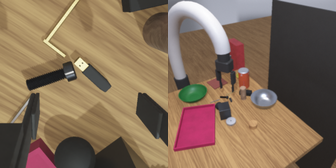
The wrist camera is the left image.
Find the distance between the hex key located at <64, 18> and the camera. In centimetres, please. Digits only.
20.7
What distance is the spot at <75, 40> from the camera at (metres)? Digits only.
0.219
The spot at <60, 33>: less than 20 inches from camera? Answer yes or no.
Yes.
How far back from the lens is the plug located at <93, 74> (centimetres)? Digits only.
22.0
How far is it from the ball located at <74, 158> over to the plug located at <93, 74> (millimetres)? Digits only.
81
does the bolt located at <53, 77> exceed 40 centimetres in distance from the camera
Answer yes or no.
No.
